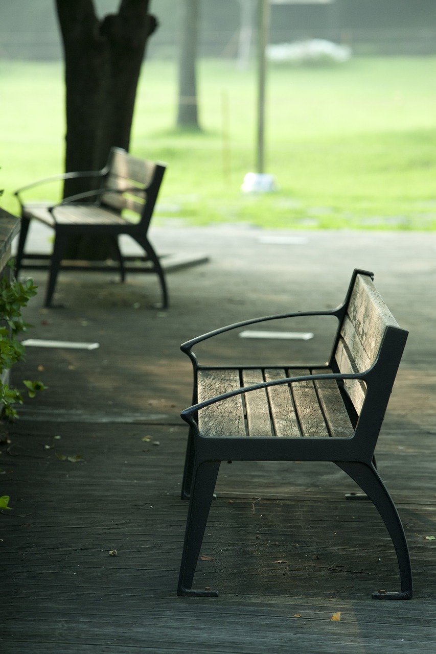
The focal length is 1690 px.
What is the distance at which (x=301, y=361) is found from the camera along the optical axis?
10359 mm

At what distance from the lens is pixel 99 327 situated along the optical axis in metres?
11.8

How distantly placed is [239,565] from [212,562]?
3.8 inches

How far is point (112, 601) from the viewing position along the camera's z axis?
5277 mm

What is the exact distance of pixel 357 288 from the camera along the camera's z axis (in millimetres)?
6375

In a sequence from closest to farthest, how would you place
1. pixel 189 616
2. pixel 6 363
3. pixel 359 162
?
pixel 189 616
pixel 6 363
pixel 359 162

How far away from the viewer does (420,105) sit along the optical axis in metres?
52.7

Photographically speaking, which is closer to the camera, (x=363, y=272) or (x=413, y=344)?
(x=363, y=272)

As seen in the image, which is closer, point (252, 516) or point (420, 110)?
point (252, 516)

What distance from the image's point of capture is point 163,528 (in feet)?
20.4

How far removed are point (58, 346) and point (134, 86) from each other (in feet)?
16.6

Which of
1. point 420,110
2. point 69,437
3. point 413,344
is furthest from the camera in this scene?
point 420,110

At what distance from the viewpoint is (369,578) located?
562cm

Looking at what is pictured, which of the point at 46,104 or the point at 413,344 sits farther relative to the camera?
the point at 46,104

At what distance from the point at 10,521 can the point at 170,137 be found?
131 ft

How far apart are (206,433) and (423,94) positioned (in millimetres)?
51164

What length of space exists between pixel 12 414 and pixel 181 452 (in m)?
0.94

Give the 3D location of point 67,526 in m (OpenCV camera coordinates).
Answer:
(-0.56, 0.74, 6.23)

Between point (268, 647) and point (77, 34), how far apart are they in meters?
10.5

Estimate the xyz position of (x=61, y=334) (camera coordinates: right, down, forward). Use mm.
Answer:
(-1064, 50, 11437)

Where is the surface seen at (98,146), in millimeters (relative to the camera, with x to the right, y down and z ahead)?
(-1092, -1645, 15406)

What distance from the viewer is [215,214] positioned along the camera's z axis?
2450 centimetres

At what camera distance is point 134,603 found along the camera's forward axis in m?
5.26
